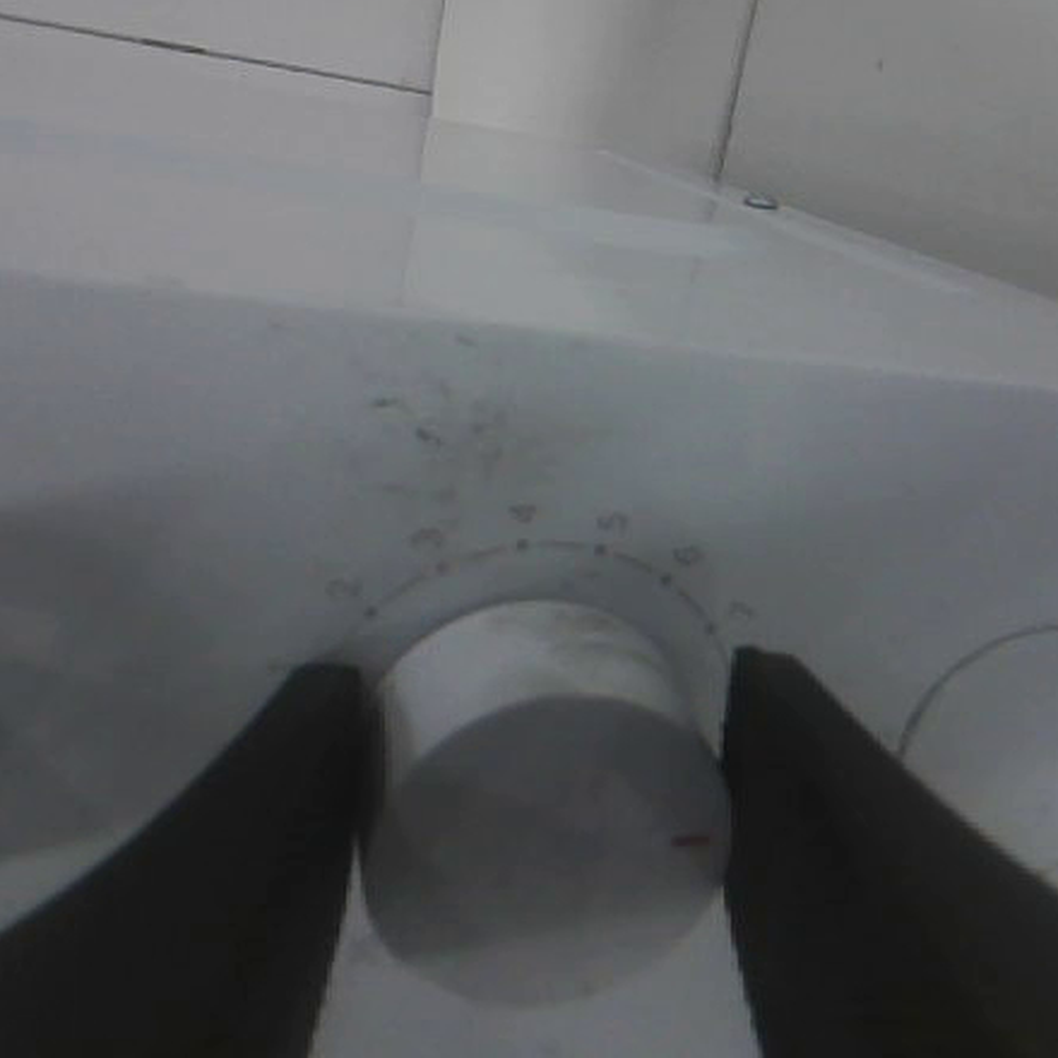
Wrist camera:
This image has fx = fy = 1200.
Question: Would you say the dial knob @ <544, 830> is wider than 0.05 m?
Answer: No.

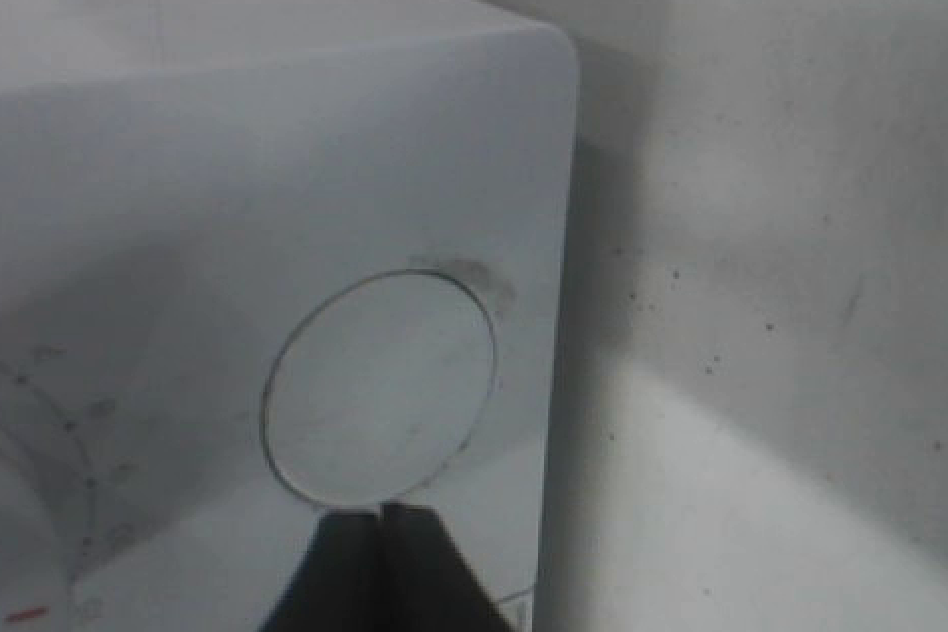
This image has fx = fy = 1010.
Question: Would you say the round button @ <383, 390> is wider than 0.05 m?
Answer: No.

